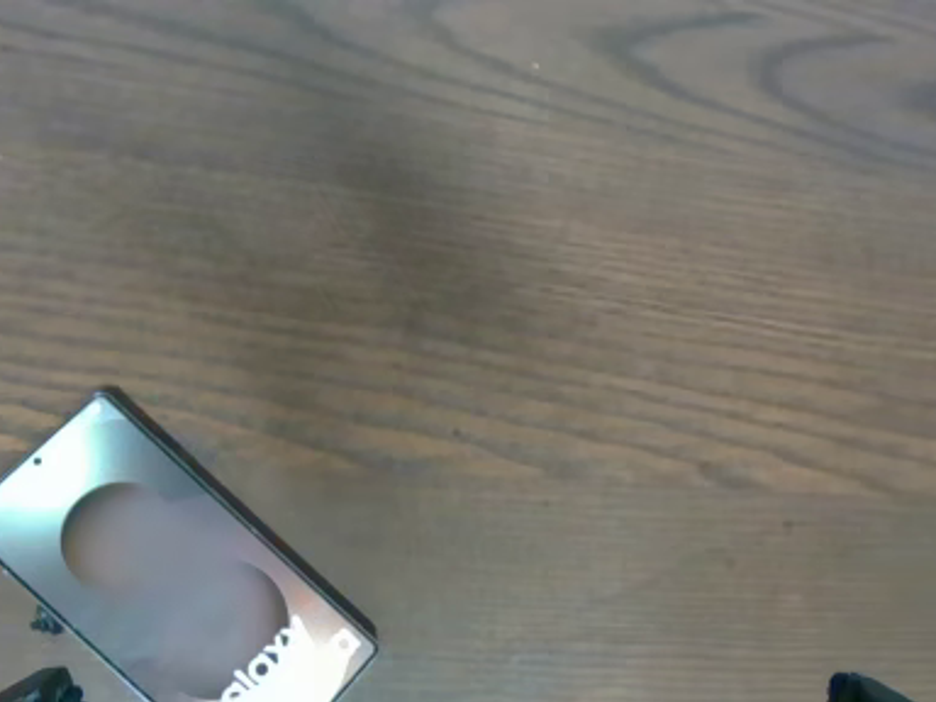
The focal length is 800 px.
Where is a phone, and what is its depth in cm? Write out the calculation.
Pixel: (166, 593)
Edges: (104, 660), (245, 508)
Apparent size = √((245 − 104)² + (660 − 508)²) = 207 px
Actual size ≈ 8.2 cm
Distance from the camera = focal length × actual size ÷ apparent size = 800 × 8.2 ÷ 207 = 31.7 cm
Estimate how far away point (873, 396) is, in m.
0.430
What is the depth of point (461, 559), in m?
0.365
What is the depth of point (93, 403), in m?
0.337
